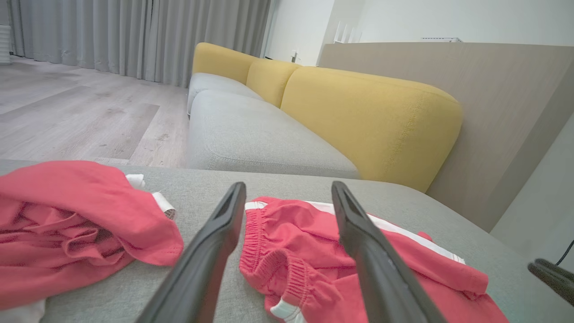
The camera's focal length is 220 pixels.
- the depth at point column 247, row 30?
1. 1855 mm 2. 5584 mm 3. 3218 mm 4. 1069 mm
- 3. 3218 mm
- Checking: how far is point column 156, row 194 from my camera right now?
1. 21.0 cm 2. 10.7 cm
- 1. 21.0 cm
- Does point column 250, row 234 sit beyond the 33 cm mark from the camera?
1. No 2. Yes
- 1. No
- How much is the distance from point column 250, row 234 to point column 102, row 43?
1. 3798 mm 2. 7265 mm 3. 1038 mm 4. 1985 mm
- 1. 3798 mm
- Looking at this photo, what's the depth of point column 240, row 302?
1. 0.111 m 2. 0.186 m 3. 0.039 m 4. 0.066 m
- 2. 0.186 m
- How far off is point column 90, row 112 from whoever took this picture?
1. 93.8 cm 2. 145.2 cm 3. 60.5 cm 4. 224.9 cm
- 2. 145.2 cm
